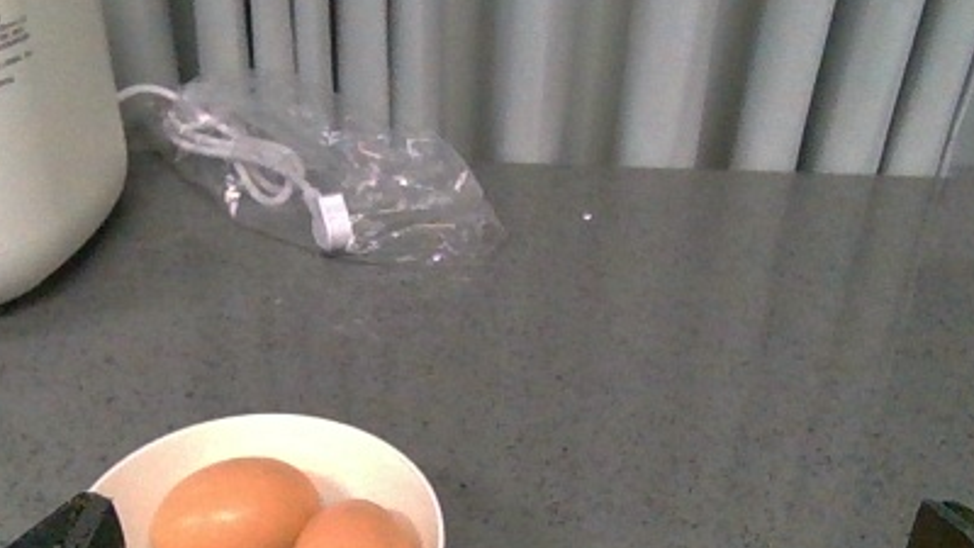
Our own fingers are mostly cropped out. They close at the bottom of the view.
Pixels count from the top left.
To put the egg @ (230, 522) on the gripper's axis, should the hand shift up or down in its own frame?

Down.

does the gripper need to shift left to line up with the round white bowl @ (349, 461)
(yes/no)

Yes.

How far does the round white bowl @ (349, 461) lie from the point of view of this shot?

35.1 cm.

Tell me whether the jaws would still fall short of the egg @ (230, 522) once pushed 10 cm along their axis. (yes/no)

Yes.

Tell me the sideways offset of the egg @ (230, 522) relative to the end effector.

7.1 cm left.

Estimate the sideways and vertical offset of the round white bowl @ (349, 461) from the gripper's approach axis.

3.3 cm left, then 15.4 cm down.

